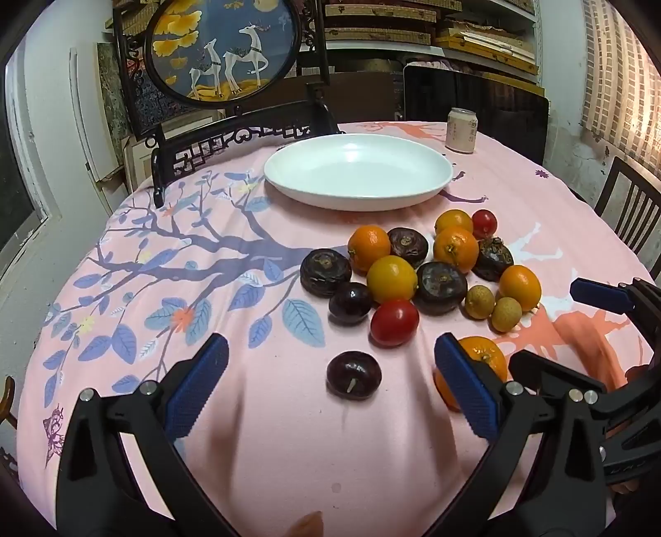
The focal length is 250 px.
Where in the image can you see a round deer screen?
(223,49)

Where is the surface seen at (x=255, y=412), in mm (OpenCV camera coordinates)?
(-46, 91, 130)

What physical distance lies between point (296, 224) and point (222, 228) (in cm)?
8.8

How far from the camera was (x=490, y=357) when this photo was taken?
112 millimetres

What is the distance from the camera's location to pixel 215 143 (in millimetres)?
417

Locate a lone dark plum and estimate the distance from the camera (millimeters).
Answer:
(353, 375), 126 millimeters

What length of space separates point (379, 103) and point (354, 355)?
1222mm

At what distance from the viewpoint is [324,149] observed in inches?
15.79

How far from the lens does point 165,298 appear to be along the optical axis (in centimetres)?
20.1

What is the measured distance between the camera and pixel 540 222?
0.817 feet

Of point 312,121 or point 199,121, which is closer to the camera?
point 312,121

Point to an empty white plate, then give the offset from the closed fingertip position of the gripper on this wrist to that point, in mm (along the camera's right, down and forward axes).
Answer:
(358, 176), offset (39, -156, 212)

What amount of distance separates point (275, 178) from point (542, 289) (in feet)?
1.078

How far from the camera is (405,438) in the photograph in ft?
0.370

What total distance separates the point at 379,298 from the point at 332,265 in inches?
1.80

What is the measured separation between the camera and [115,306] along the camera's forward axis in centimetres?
19.4

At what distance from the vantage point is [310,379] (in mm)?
146

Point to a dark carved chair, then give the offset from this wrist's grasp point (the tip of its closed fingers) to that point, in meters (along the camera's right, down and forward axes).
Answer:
[231,140], offset (-0.194, -0.274, 0.302)

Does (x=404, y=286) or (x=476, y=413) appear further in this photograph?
(x=404, y=286)

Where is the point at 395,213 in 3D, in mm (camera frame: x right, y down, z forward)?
(72, -53, 272)

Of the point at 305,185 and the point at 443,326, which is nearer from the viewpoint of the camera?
the point at 443,326
